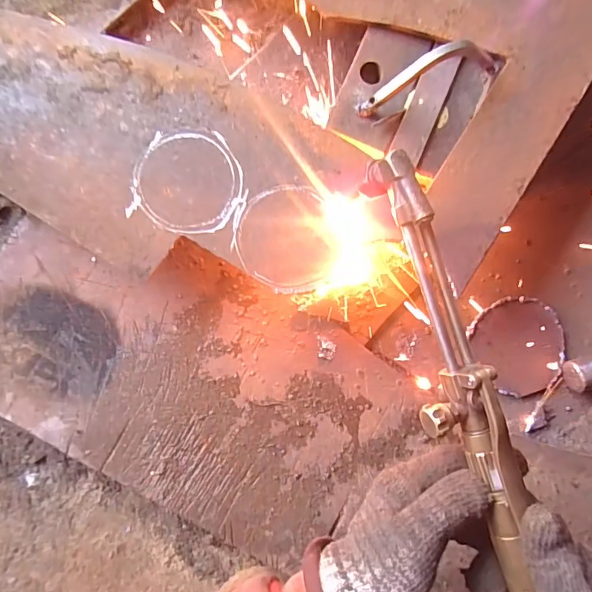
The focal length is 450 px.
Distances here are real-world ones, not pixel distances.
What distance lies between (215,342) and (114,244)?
127 millimetres

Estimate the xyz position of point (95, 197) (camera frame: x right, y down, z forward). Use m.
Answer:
(-0.172, -0.085, 0.389)

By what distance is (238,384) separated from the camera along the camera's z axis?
0.433 metres

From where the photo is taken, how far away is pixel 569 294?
0.466 m

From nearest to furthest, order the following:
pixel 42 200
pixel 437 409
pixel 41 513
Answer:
pixel 437 409
pixel 42 200
pixel 41 513

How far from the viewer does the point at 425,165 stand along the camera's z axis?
40.9 cm

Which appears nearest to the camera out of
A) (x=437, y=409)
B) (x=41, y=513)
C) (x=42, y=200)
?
(x=437, y=409)

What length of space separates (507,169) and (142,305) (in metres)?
0.354

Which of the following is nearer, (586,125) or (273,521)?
(273,521)

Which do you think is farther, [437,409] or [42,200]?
[42,200]

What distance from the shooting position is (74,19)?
1.467 ft

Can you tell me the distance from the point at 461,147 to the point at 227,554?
44.3 centimetres

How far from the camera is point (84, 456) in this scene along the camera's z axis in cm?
41.4

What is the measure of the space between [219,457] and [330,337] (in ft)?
0.506

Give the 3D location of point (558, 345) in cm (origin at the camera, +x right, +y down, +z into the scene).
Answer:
(26.3, 5.0, 45.5)

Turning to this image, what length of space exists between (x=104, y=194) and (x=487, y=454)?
14.19 inches

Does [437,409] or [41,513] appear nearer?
[437,409]

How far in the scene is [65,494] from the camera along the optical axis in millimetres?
449

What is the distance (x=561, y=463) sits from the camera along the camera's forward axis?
44.3cm

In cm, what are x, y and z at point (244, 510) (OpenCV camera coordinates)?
(-4.8, 19.8, 41.9)

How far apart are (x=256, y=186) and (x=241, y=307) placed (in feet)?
0.385

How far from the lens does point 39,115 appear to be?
1.287 feet

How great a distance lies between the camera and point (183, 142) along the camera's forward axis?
1.291 feet
